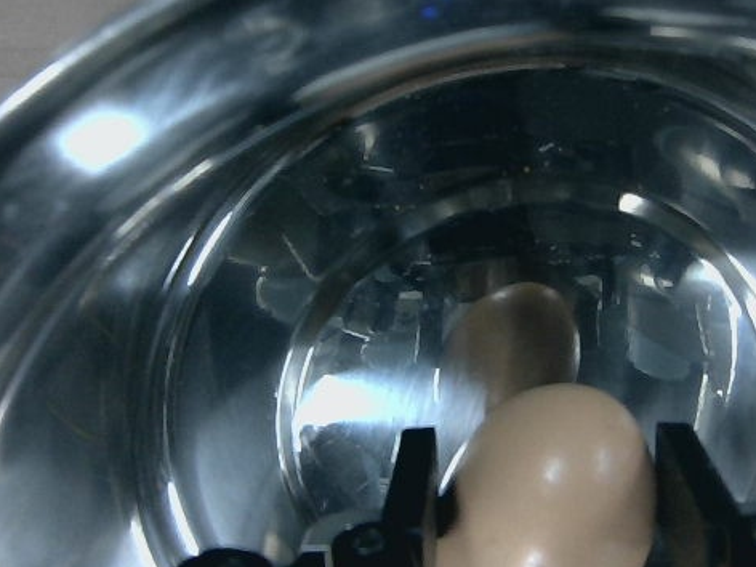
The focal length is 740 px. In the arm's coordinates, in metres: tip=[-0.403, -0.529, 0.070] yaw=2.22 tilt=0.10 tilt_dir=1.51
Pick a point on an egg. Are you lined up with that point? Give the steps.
Egg: at (551, 490)
Where the gripper would land: (544, 471)
Error right in the image ≈ -0.003 m
Error up in the image ≈ 0.011 m, ignoring height (the point only appears below the landing spot because of the viewpoint)
Image right, in the arm's axes = (cos(yaw), sin(yaw)) = (cos(2.22), sin(2.22)) = (-0.605, 0.797)
Image up, in the arm's axes = (-sin(yaw), cos(yaw)) = (-0.797, -0.605)
Move = error right * image right + error up * image up = -0.003 * (-0.605, 0.797) + 0.011 * (-0.797, -0.605) = (-0.007, -0.009) m
Target = tip + move = (-0.403, -0.529) + (-0.007, -0.009) = (-0.410, -0.538) m
Distance to move = sqrt((-0.007)^2 + (-0.009)^2) = 0.011 m
Lined up (within 0.02 m)? 0.011 < 0.02, so yes
